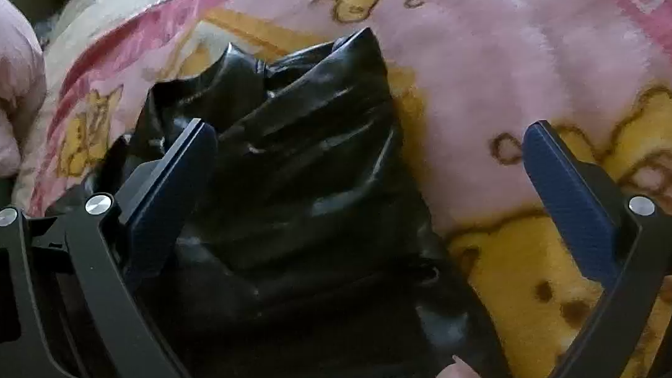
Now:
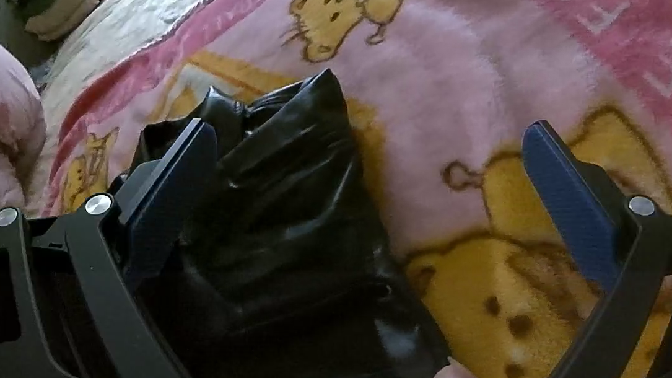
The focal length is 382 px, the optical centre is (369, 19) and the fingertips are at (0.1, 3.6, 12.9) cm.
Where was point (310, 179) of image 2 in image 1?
[345, 146]
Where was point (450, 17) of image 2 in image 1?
out of view
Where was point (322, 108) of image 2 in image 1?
[362, 69]
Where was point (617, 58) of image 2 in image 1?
[668, 39]
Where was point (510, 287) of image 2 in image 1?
[564, 271]
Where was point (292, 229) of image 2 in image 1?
[322, 202]
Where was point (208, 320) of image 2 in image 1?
[218, 303]
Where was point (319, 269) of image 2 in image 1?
[352, 247]
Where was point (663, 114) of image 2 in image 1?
out of view
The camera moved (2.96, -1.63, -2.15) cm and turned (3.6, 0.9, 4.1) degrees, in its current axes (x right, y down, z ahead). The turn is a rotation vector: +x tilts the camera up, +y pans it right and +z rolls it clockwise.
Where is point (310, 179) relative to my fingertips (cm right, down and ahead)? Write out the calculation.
Match in image 1: (345, 146)
Lens distortion: too large to triangulate
Depth by eye ≈ 25.6 cm
Right of the camera ≈ -4.3 cm
Down from the camera ≈ 11.6 cm
Offset = (right, down, depth) − fingertips = (-4.3, 11.6, 25.6) − (0.1, 3.6, 12.9) = (-4.4, 8.0, 12.7) cm
Would closing now pinch that exact spot? no
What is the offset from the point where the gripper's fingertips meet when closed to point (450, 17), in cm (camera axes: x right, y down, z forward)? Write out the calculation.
Match in image 1: out of view, so can't triangulate
Depth by eye ≈ 34.6 cm
Right of the camera = (x − centre x) × depth / focal length = (450 − 369) × 34.6 / 382 = 7.3 cm
Down from the camera = (y − centre y) × depth / focal length = (17 − 19) × 34.6 / 382 = -0.2 cm
Offset = (right, down, depth) − fingertips = (7.3, -0.2, 34.6) − (0.1, 3.6, 12.9) = (7.2, -3.8, 21.7) cm
Would closing now pinch that exact spot? no
